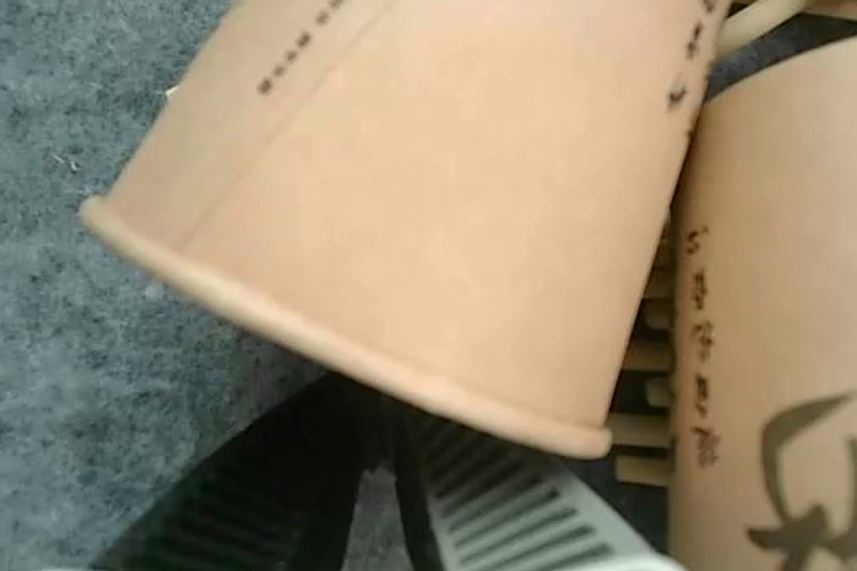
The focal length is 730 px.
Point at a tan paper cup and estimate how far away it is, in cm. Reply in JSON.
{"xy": [409, 165], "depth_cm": 7.1}
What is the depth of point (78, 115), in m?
0.150
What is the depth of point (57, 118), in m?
0.151
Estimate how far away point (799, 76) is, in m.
0.086
